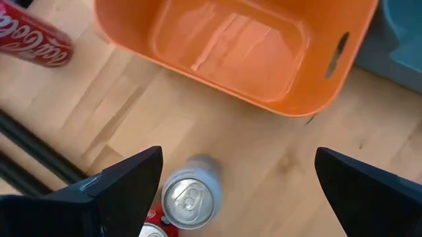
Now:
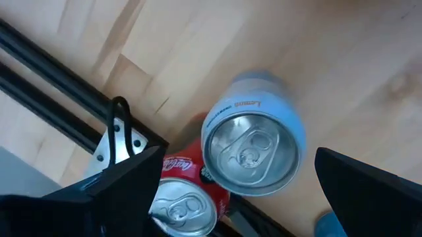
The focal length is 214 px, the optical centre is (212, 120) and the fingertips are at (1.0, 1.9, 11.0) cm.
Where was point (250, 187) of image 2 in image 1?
[189, 224]
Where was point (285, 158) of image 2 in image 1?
[207, 205]
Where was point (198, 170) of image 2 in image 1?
[159, 217]
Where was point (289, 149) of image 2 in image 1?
[210, 198]
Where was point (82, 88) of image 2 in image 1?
[70, 169]
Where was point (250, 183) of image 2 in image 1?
[188, 221]
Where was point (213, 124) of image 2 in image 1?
[169, 184]
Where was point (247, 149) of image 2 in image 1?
[187, 198]
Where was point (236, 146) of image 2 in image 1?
[181, 197]
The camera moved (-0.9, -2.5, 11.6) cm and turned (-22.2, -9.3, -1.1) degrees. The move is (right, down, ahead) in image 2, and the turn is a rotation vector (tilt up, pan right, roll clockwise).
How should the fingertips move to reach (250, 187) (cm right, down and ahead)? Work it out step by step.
Same point in image 1: (189, 224)
Lens distortion: small
With the camera's turn undone = (189, 224) rotated by (22.2, 9.3, 1.1) degrees = (224, 133)
Parallax in y = 133 - 187 = -54 px
Pixels from centre = 133 - 120 = 13 px
Depth = (focal length × move down - pixels from centre × move ahead) / parallax = (214 × (-2.5) - 13 × 11.6) / (-54) = (-535 - 150.8) / (-54) = -685.8 / (-54) = 12.7 cm
Right of the camera = (x - centre x) × depth / focal length = (250 - 212) × 12.7 / 214 = 2.3 cm
Down from the camera = (y - centre y) × depth / focal length = (187 - 120) × 12.7 / 214 = 4.0 cm
From the fingertips = (right, down, depth) - fingertips = (2.3, 4.0, 12.7) - (1.0, 1.9, 11.0) = (1.3, 2.1, 1.7) cm
Between the fingers? no
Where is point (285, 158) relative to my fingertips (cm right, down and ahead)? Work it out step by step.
Same point in image 1: (207, 205)
Lens distortion: small
With the camera's turn undone = (207, 205) rotated by (22.2, 9.3, 1.1) degrees = (241, 118)
Parallax in x = 241 - 285 = -44 px
Pixels from centre = 241 - 212 = 29 px
Depth = (focal length × move right - pixels from centre × move ahead) / parallax = (214 × (-0.9) - 29 × 11.6) / (-44) = (-192.6 - 336.4) / (-44) = -529 / (-44) = 12.0 cm
Right of the camera = (x - centre x) × depth / focal length = (285 - 212) × 12.0 / 214 = 4.1 cm
Down from the camera = (y - centre y) × depth / focal length = (158 - 120) × 12.0 / 214 = 2.1 cm
From the fingertips = (right, down, depth) - fingertips = (4.1, 2.1, 12.0) - (1.0, 1.9, 11.0) = (3.1, 0.2, 1.0) cm
Between the fingers? maybe
